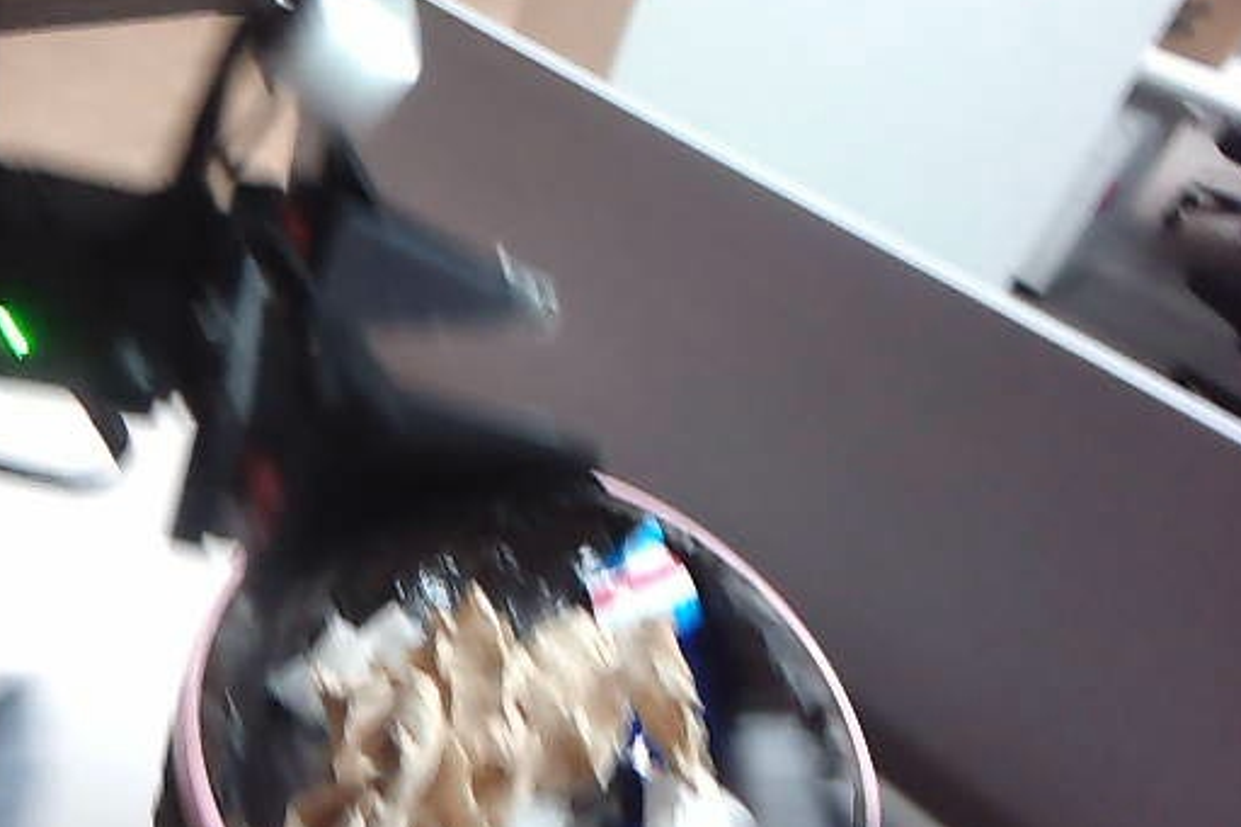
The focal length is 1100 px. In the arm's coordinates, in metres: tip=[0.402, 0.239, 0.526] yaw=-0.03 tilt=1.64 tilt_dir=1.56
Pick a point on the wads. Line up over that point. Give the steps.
Wads: at (490, 702)
Spot straight below the gripper: below the picture
Offset right in the picture ≈ 0.053 m
Offset up in the picture ≈ 0.194 m
Picture right, in the arm's axes = (cos(yaw), sin(yaw)) = (cos(-0.03), sin(-0.03)) = (1.000, -0.030)
Picture up, in the arm's axes = (-sin(yaw), cos(yaw)) = (0.030, 1.000)
Move = offset right × picture right + offset up × picture up = 0.053 × (1.000, -0.030) + 0.194 × (0.030, 1.000) = (0.059, 0.192) m
New position = tip + move = (0.402, 0.239) + (0.059, 0.192) = (0.461, 0.431) m
Distance to move = √(0.059² + 0.192²) = 0.201 m
Lined up before the move (within 0.02 m)? 0.201 ≥ 0.02, so no
